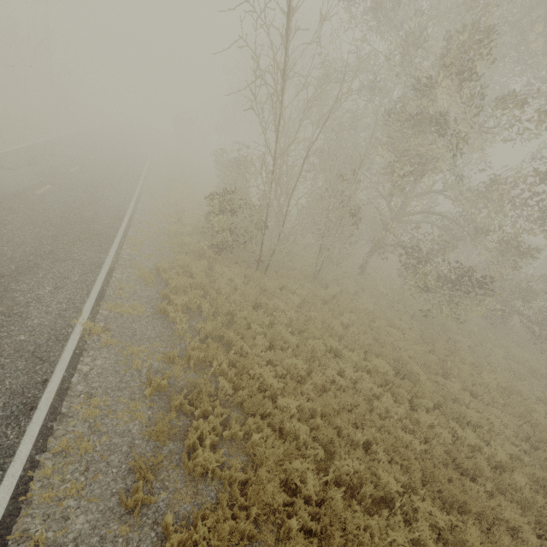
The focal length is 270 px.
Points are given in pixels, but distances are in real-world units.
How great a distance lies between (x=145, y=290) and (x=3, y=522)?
6.21 m

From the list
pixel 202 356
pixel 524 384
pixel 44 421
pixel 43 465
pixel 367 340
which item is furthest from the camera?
pixel 524 384

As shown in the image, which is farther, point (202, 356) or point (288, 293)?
point (288, 293)

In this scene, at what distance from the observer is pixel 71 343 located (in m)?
6.26

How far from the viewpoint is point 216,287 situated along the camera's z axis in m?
10.6

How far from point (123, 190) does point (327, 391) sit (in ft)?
53.5

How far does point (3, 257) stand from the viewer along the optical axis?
7855 mm

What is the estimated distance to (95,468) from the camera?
14.8 feet

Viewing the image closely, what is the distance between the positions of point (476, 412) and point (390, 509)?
222 inches

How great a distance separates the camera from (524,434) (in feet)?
29.4

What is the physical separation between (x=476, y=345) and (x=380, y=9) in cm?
1540

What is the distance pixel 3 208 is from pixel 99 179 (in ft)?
24.2

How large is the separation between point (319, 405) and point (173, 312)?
495cm

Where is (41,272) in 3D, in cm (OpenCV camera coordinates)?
(-669, -4, 789)

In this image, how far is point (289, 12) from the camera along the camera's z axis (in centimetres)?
660

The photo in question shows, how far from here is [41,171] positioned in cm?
1480

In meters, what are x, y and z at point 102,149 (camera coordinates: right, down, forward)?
(-15.29, -11.15, 24.53)

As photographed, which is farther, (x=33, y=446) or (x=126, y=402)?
(x=126, y=402)

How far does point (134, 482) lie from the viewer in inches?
178

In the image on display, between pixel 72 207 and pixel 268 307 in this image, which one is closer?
pixel 268 307

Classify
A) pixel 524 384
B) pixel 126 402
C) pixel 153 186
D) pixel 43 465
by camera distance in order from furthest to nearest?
pixel 153 186 > pixel 524 384 > pixel 126 402 > pixel 43 465

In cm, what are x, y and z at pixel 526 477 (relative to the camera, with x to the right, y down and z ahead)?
(647, 520, 698)

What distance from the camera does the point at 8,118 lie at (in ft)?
70.5
